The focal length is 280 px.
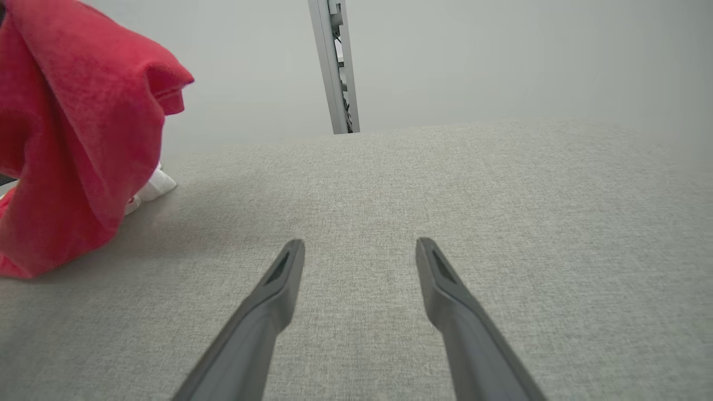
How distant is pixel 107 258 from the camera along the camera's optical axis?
0.208m

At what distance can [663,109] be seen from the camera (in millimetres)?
570

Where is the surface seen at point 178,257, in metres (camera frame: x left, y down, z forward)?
(0.132, 0.026, 0.201)

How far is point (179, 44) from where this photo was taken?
0.558m

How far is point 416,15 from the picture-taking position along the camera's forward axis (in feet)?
1.695

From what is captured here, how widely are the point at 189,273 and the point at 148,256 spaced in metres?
0.047

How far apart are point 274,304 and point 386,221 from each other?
0.452 ft

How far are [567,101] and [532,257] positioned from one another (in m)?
0.608

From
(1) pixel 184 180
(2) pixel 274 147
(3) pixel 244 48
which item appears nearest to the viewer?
(1) pixel 184 180

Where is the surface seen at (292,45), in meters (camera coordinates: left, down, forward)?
(0.132, -0.358, 0.557)

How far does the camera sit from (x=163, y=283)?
18.2 cm

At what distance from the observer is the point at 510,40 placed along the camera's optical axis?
0.527 m

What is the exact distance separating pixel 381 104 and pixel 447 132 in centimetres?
33.9

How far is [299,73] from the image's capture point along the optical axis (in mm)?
587

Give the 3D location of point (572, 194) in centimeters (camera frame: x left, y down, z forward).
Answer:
(-16.8, -2.1, 21.2)

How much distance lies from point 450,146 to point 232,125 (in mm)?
560

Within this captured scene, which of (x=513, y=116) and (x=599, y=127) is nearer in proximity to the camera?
(x=599, y=127)

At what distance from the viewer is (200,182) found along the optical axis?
289 mm

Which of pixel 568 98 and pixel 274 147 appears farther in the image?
pixel 568 98

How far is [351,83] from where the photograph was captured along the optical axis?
603 mm

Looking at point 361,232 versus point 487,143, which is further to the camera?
point 487,143

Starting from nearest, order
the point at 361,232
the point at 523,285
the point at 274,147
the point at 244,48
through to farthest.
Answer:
1. the point at 523,285
2. the point at 361,232
3. the point at 274,147
4. the point at 244,48

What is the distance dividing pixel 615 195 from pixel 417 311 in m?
0.192
